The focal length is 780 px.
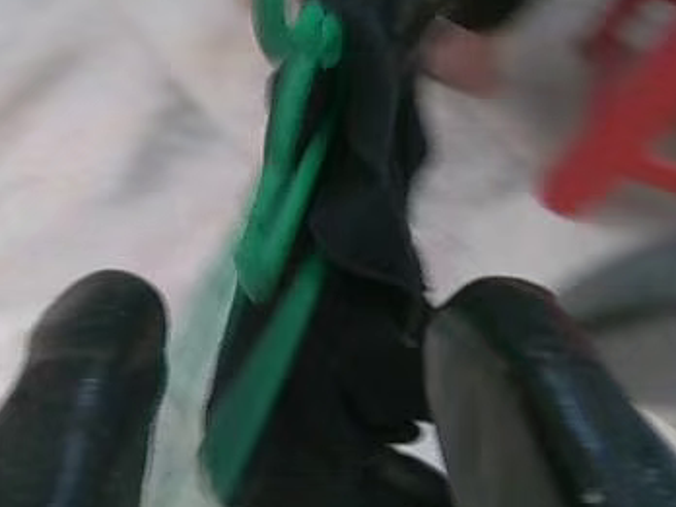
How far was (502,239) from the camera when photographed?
1.024 m

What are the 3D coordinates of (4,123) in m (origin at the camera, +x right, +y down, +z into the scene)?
(-0.440, -0.173, 0.987)

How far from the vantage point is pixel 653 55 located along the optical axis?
90.7 cm

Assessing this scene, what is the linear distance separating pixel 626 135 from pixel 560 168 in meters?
0.097

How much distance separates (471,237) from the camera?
3.341ft

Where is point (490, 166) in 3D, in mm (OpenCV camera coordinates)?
(199, -114, 1077)

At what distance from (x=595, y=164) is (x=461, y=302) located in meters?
0.928

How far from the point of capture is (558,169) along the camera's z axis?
3.370 feet

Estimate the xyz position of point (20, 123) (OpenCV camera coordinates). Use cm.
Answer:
(-42.0, -17.3, 99.1)

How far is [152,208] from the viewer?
3.172 feet

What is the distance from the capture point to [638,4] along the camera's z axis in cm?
109.8

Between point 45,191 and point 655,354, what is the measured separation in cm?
75.9

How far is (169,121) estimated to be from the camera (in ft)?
3.387

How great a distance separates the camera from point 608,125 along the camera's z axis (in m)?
0.946

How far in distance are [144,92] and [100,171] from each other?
0.462 feet

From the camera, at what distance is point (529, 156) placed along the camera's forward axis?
109.5cm
